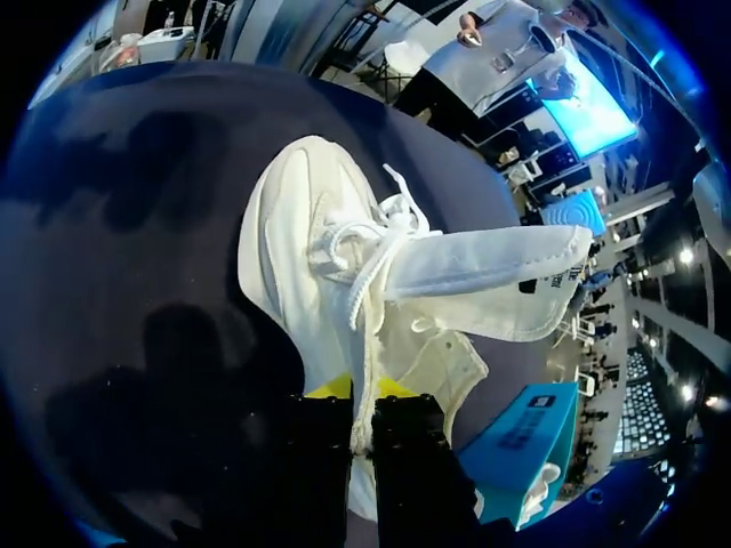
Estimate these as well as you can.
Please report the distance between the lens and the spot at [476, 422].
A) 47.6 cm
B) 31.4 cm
B)
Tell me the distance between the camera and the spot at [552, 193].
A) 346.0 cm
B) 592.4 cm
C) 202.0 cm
A)
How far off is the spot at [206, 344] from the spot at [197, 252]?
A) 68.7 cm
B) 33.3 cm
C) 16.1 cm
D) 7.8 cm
D)
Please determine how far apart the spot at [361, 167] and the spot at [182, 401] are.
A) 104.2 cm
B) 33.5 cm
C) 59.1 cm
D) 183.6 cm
B)
